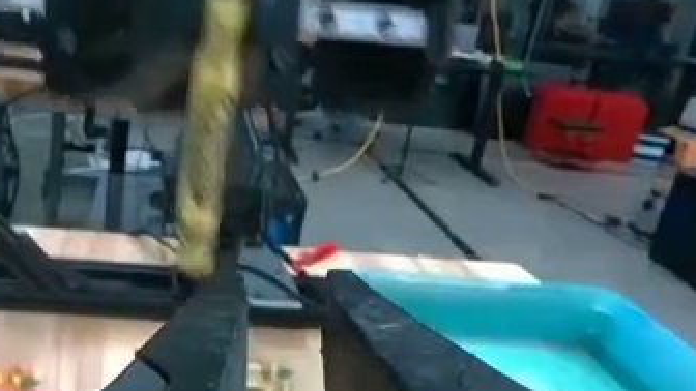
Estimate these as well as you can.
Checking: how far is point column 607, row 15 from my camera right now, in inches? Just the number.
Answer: 213
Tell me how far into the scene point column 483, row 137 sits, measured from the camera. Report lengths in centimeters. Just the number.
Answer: 524
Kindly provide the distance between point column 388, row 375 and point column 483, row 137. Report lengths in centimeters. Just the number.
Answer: 527
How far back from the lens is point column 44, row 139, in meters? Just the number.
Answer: 2.92
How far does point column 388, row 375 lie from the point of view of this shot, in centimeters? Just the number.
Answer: 8
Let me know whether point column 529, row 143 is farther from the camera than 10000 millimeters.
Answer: no
